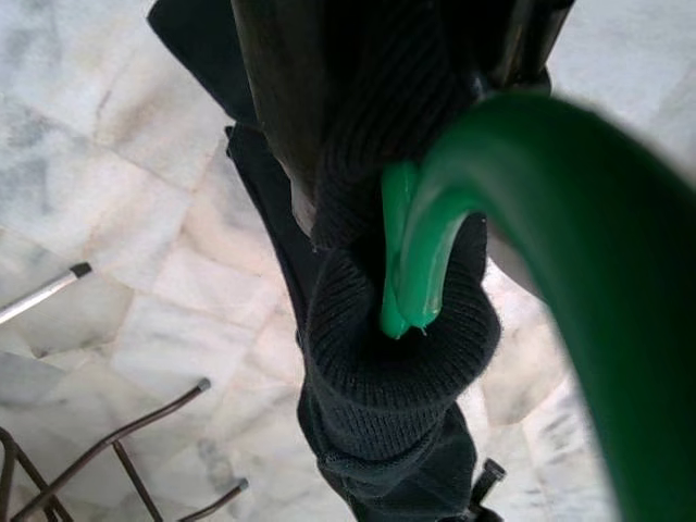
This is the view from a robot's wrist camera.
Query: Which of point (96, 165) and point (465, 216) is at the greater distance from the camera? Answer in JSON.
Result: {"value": "point (96, 165)"}
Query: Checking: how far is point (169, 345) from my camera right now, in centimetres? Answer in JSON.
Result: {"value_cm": 101.2}
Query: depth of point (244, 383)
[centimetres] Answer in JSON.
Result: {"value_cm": 107.9}
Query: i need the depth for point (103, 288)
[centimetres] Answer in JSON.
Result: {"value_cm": 93.2}
